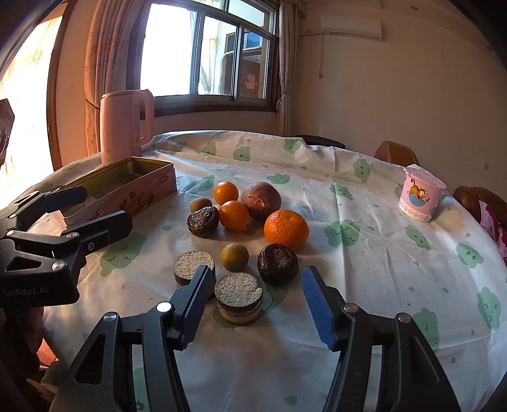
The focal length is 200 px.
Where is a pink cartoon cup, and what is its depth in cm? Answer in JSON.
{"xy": [420, 197], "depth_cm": 26.6}
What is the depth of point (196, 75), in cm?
121.7
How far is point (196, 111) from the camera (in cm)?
134.2
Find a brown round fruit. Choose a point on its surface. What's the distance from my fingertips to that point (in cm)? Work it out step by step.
Where the fingertips would meet: pixel (257, 272), depth ≈ 12.9 cm
Brown round fruit: pixel (261, 200), depth ≈ 21.9 cm
Ahead = object depth - fingertip depth = 21.9 - 12.9 = 9.0 cm
Right of the fingertips ≈ 0.5 cm
Down from the fingertips ≈ -5.7 cm
Total distance = √(ahead² + right² + down²) = √(9.0² + 0.5² + (-5.7)²) = 10.7 cm
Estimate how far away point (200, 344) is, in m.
0.111
